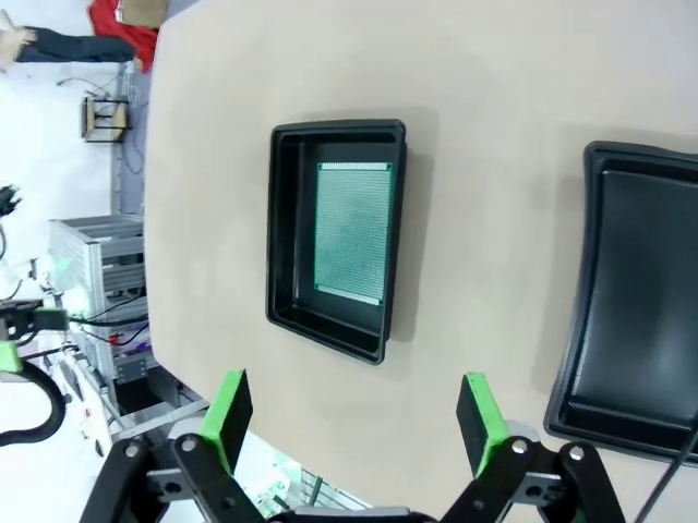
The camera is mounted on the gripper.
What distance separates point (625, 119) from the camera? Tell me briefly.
Somewhere near 195 mm.
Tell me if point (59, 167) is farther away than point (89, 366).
yes
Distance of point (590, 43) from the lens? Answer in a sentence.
Its depth is about 196 mm.
